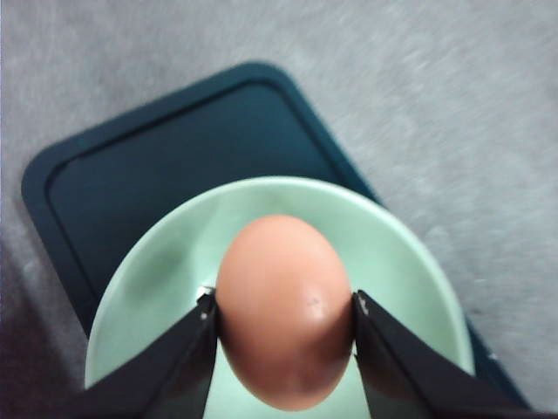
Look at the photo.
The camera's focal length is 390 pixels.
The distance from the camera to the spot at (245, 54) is 25.7 cm.
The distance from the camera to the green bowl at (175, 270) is 17.0 cm.
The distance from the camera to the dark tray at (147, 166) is 22.2 cm.
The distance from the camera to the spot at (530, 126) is 26.1 cm.
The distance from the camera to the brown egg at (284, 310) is 10.2 cm.
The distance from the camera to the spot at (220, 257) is 18.6 cm.
